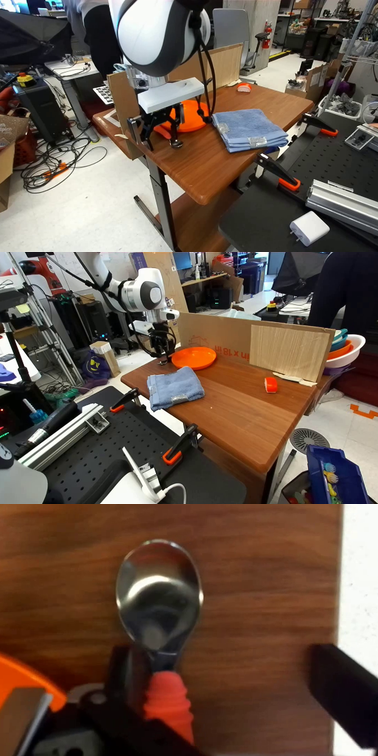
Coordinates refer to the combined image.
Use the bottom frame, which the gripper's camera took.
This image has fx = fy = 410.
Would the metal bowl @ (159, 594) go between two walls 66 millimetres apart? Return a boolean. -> true
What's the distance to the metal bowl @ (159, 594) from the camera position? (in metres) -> 0.150 metres
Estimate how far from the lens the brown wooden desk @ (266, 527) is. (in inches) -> 5.9 inches
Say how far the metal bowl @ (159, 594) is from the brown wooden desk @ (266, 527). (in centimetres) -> 4.6 centimetres
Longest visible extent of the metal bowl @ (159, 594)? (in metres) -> 0.050 metres
